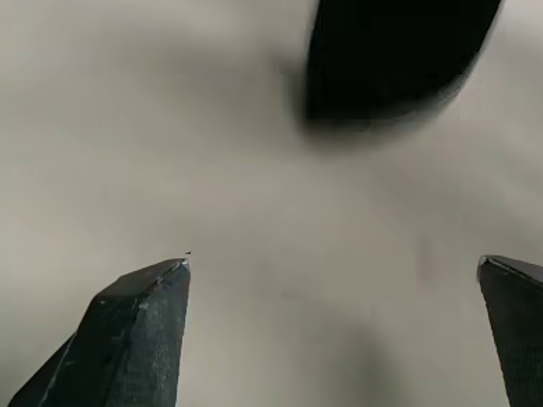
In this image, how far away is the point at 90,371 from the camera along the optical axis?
0.064 m

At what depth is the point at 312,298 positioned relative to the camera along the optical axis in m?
0.134

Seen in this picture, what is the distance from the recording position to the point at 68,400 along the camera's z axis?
6.1 cm

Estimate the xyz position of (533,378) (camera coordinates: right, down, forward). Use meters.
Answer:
(0.038, 0.025, 0.078)

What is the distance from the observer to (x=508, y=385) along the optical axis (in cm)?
8.8

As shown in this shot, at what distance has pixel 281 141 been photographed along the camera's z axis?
0.594 feet

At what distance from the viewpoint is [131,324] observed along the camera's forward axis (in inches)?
2.76

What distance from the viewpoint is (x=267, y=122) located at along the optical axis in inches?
7.34

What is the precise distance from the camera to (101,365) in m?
0.064

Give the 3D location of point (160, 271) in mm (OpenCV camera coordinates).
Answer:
(-18, 11, 89)

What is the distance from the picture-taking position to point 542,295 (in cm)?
7.7

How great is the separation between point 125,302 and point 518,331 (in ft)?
0.194

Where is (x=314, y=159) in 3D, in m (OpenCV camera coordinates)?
(0.014, -0.014, 0.178)

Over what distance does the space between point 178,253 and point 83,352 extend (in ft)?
0.215
